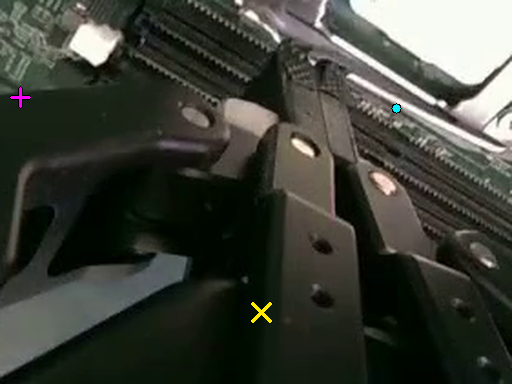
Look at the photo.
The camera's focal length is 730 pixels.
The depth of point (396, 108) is eighteen centimetres.
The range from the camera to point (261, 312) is eight centimetres.
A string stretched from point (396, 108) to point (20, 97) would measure eleven centimetres.
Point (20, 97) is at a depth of nine centimetres.
